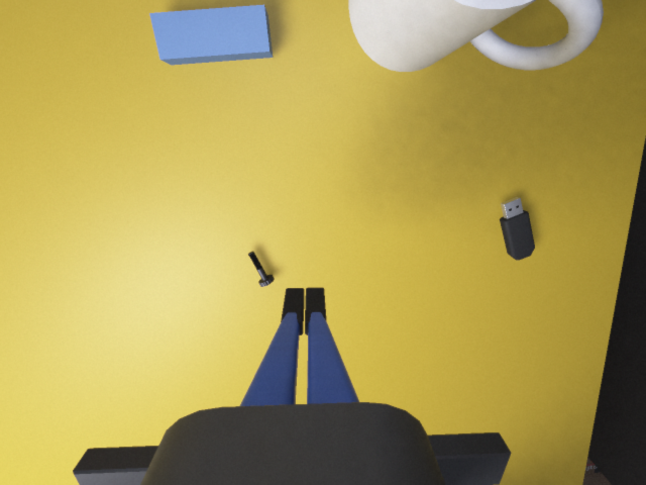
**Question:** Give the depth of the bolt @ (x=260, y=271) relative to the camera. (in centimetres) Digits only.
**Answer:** 21.9

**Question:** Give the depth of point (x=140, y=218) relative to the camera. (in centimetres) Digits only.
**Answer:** 21.1

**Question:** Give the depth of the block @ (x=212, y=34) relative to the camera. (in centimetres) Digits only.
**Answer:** 16.3

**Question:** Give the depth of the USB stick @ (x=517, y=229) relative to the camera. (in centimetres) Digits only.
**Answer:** 21.3

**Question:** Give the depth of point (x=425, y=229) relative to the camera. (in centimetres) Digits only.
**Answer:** 22.0

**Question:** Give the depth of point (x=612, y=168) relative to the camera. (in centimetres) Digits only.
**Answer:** 20.8

